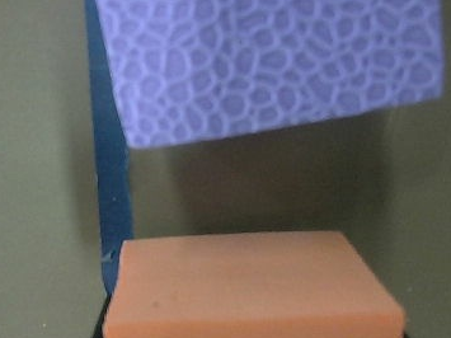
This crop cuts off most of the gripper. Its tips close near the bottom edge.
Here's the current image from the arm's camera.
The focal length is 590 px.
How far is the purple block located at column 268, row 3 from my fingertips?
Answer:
9.0 cm
